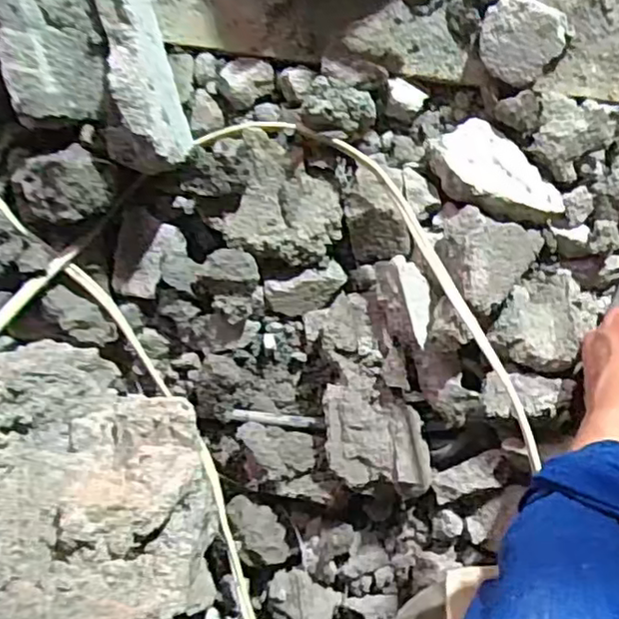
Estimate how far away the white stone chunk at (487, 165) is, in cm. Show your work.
Edge pixels: (458, 125), (547, 222)
Actual size ≈ 9.7 cm
Size in the image = √((547 - 458)² + (222 - 125)²) = 132 px
Focal length ≈ 670 px
Distance = focal length × actual size / size in the image = 670 × 9.7 / 132 = 49.2 cm
